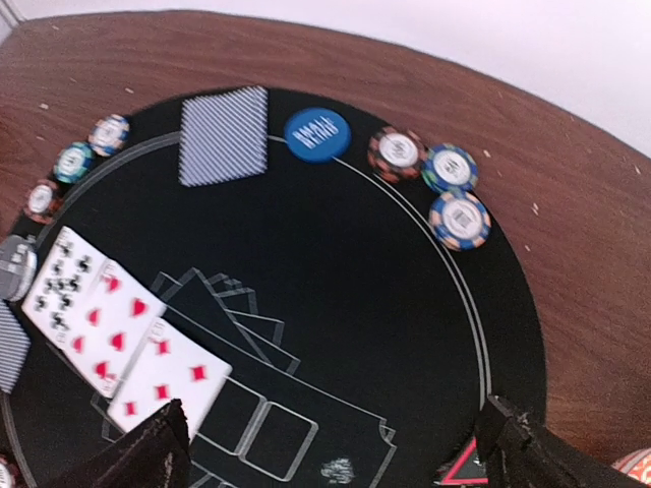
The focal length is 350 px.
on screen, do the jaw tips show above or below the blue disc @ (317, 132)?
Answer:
below
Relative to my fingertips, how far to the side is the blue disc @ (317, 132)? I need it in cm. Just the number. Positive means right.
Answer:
-1.2
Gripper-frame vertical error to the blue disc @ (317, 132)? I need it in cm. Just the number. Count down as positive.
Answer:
-6.1
